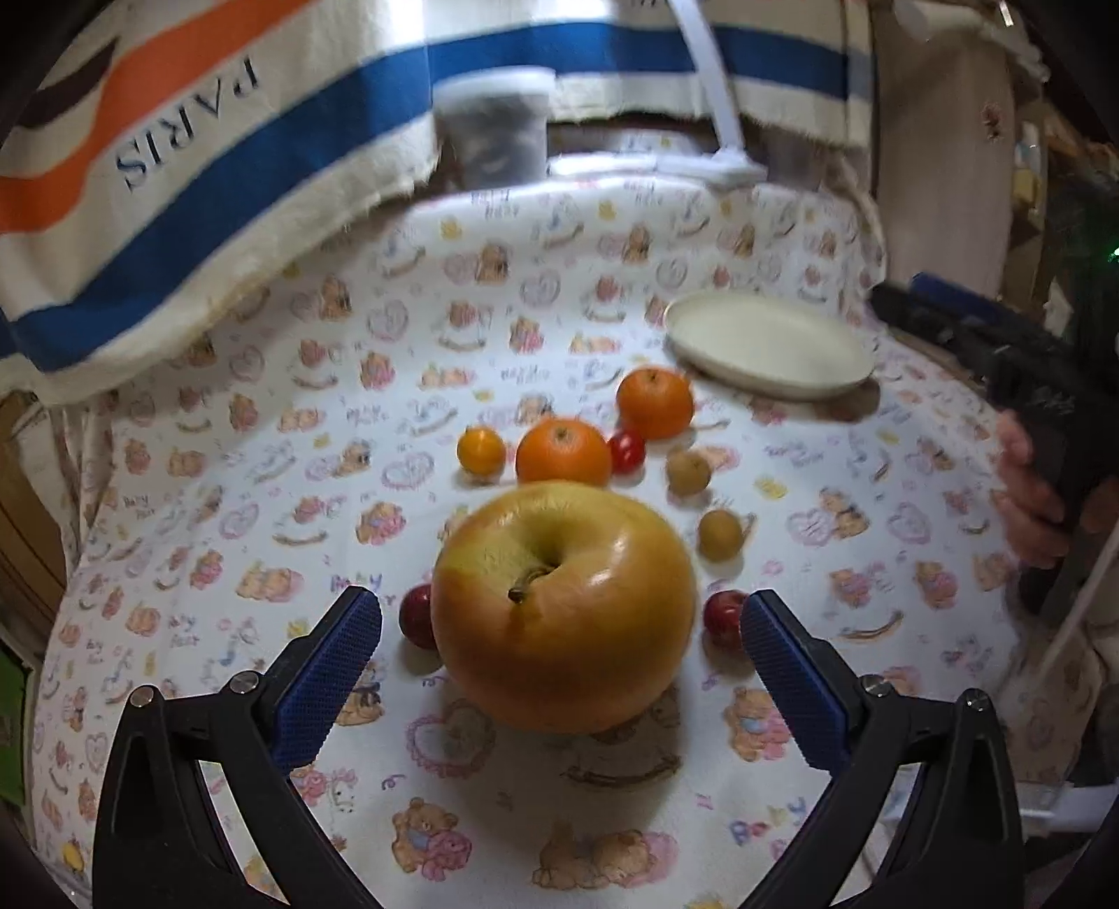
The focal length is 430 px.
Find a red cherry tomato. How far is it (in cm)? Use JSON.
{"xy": [627, 446], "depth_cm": 23.7}
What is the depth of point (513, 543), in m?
0.13
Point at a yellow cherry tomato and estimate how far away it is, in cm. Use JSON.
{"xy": [480, 446], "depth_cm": 24.0}
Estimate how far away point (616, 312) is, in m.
0.38
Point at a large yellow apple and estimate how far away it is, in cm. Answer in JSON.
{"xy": [565, 588], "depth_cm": 10.5}
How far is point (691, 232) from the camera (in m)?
0.35
